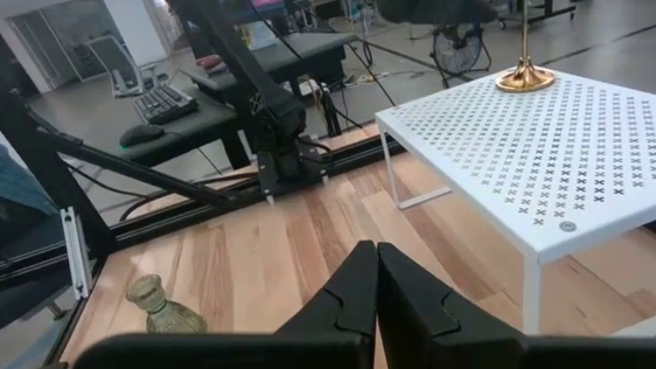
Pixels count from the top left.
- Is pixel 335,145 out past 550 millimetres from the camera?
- Yes.
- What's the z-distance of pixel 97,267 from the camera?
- Around 656 millimetres.
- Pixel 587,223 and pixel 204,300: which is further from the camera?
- Pixel 204,300.
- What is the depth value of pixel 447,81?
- Around 3453 millimetres.
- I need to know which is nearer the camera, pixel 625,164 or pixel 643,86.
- Pixel 625,164.
